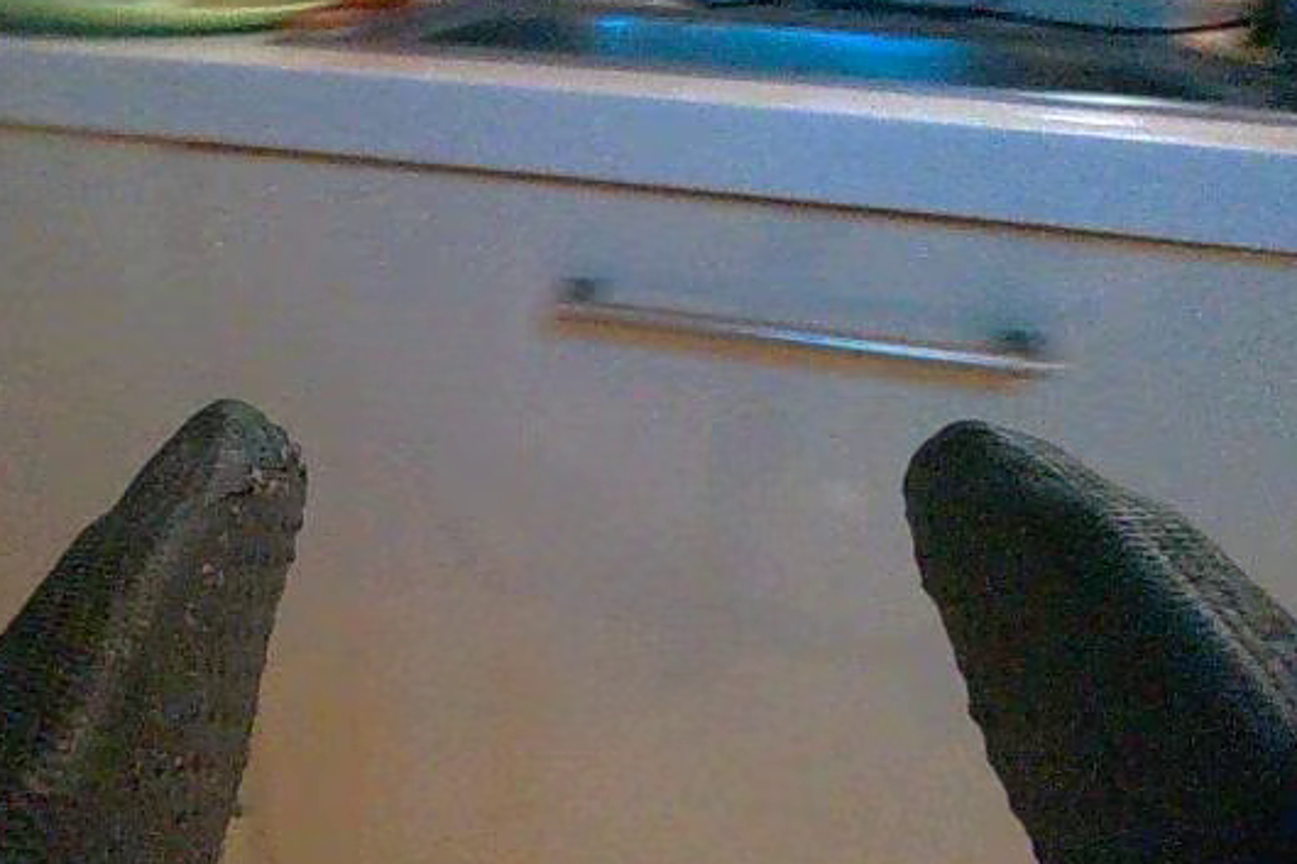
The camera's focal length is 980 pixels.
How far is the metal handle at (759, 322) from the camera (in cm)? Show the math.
Real size: about 20.0 cm
Opposite edges: (559, 299), (1040, 356)
Size in pixels = sqrt((1040 - 559)^2 + (356 - 299)^2) = 484 px
Distance = focal length * real size / size in pixels = 980 * 20.0 / 484 = 40.5 cm
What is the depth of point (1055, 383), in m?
0.406
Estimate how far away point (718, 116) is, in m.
0.382
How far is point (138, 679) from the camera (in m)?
0.066
